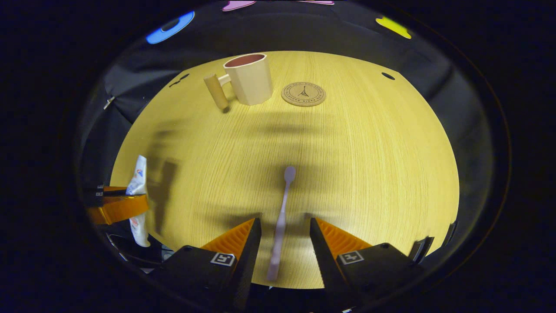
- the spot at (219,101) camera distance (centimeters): 21.4
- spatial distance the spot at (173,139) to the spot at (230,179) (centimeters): 19.1
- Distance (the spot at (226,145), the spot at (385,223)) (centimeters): 27.6
